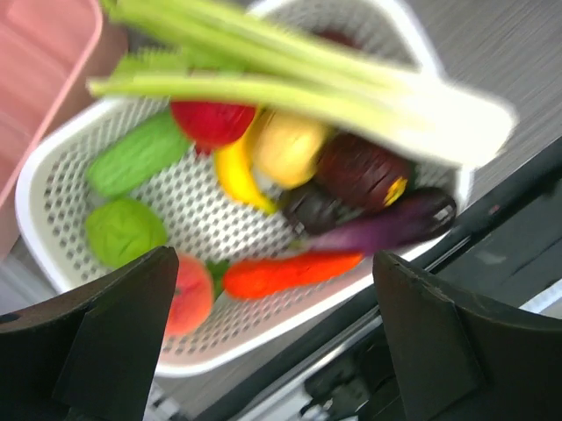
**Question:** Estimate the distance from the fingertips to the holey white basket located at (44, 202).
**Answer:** 24.2 centimetres

